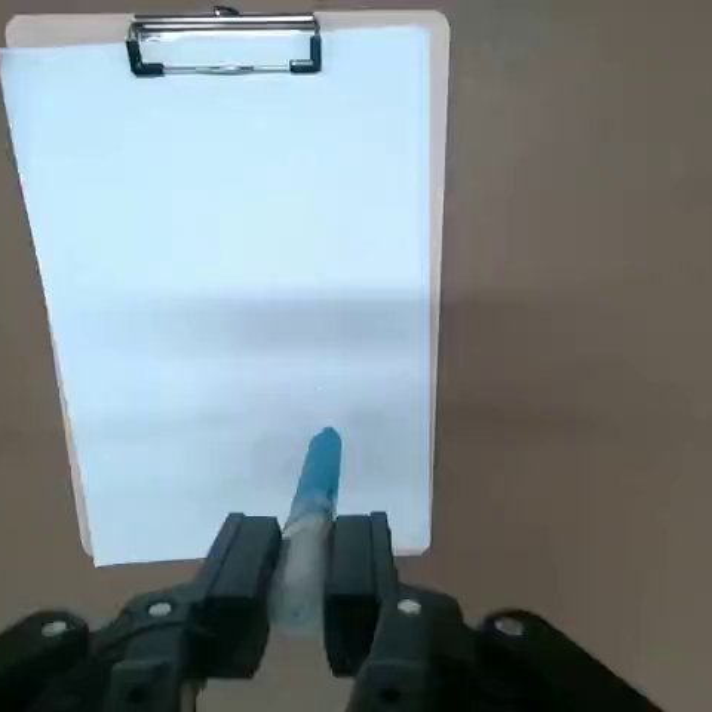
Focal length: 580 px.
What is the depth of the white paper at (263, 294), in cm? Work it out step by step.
Actual size ≈ 21.5 cm
Endpoints: (48, 304), (430, 288)
Size in pixels = √((430 − 48)² + (304 − 288)²) = 382 px
Depth = focal length × actual size / size in pixels = 580 × 21.5 / 382 = 32.6 cm
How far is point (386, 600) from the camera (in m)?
0.105
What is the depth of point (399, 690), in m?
0.079
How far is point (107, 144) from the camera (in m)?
0.296
